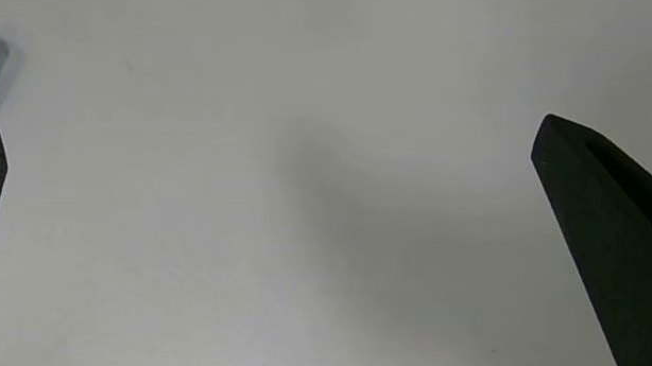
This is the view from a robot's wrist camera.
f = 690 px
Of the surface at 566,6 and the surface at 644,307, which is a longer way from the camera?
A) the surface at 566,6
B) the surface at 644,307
A
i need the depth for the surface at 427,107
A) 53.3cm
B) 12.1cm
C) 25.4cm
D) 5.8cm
C
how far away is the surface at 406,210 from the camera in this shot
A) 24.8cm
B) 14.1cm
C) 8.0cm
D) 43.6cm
A
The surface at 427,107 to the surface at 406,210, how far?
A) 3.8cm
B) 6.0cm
A
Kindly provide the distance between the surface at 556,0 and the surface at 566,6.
0.4cm
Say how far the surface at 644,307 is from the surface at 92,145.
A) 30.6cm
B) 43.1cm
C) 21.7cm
C
